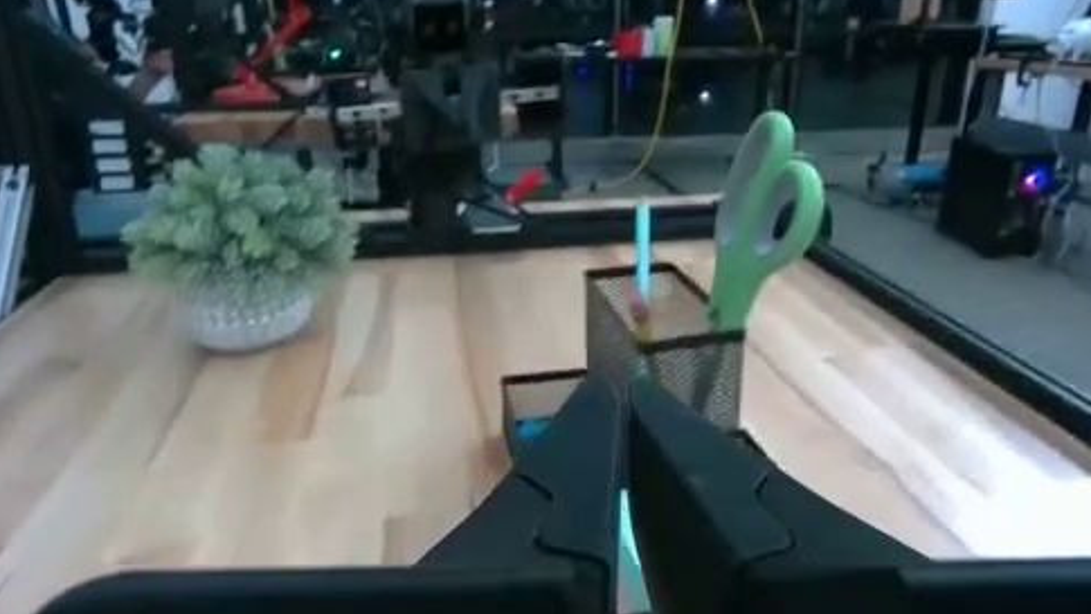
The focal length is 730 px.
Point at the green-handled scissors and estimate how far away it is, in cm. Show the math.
Pixel: (777, 183)
Edge pixels: (735, 329), (793, 136)
Span in the image = sqrt((793 - 735)**2 + (329 - 136)**2) = 202 px
Real span ~ 8.9 cm
Depth = focal length * real span / span in the image = 730 * 8.9 / 202 = 32.2 cm
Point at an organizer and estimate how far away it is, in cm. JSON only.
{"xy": [687, 354], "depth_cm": 32.8}
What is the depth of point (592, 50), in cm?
356.0
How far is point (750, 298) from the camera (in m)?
0.323
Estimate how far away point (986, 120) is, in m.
3.499
